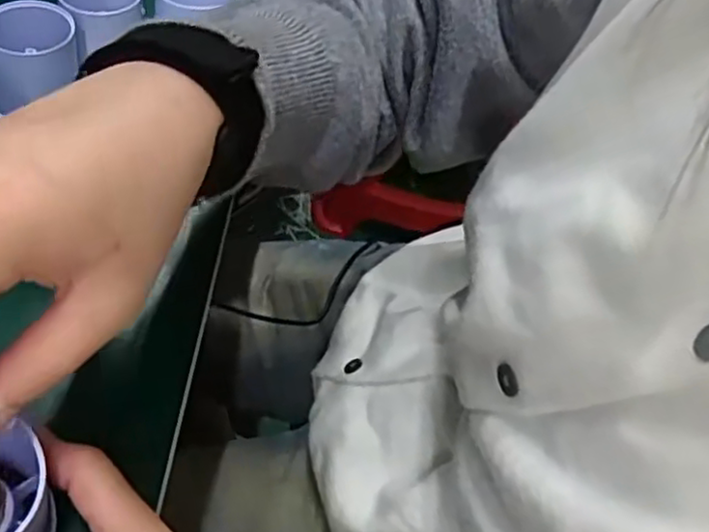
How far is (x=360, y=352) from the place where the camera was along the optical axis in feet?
1.549

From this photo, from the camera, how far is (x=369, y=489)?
0.440 meters

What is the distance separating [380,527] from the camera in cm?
41.8

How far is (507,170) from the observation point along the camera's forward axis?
0.294 metres

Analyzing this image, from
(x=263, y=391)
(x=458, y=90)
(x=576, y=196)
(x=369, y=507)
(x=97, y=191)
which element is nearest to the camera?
(x=97, y=191)

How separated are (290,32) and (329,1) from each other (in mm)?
45

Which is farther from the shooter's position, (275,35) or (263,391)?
(263,391)

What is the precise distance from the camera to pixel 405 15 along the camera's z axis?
31.5 centimetres

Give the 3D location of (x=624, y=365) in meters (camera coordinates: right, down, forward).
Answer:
(0.081, 0.030, 0.252)

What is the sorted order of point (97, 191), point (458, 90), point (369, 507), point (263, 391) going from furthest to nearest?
point (263, 391) → point (369, 507) → point (458, 90) → point (97, 191)

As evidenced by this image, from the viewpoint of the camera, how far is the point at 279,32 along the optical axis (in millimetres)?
284

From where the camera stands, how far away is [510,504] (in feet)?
0.928

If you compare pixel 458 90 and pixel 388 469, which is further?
pixel 388 469

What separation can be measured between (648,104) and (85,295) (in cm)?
18.4

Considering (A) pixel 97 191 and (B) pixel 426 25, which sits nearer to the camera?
(A) pixel 97 191

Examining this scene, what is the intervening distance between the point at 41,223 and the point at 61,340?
0.039 m

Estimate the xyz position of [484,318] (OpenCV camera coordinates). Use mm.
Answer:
(46, 19, 290)

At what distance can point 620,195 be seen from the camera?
250mm

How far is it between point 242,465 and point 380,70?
1.030 feet

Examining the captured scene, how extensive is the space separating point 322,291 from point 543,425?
30.2 cm

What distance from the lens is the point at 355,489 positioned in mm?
442

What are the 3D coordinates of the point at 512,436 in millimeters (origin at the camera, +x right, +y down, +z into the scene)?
(56, 64, 295)

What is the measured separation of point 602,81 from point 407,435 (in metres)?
0.248
